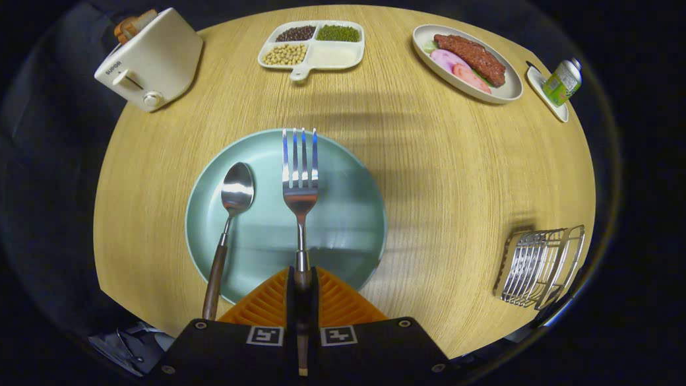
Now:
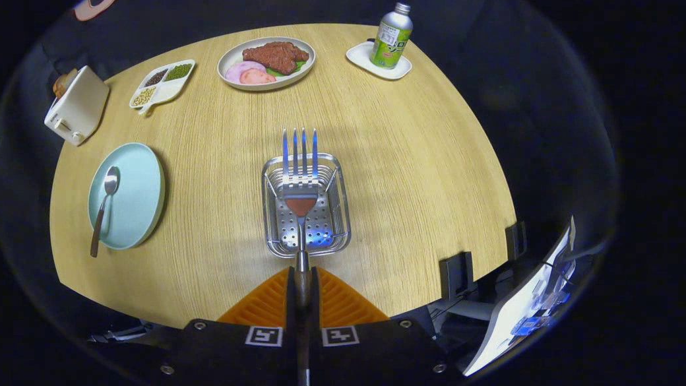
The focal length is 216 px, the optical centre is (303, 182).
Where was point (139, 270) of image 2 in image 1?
hidden
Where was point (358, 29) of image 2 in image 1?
[511, 45]
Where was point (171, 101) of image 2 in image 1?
[344, 72]
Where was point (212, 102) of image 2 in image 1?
[420, 93]
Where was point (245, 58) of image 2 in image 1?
[443, 46]
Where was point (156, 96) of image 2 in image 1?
[314, 58]
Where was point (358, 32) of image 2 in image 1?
[514, 50]
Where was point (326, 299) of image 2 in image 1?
on the gripper
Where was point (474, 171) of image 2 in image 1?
out of view
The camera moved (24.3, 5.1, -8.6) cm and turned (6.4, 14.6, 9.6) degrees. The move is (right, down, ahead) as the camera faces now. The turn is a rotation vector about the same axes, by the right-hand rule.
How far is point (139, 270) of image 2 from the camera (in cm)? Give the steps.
In image 1: hidden, so can't triangulate
Depth ~ 26.1 cm
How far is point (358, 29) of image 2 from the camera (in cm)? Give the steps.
In image 1: (511, 45)
Lens distortion: too large to triangulate
Depth ~ 46.8 cm
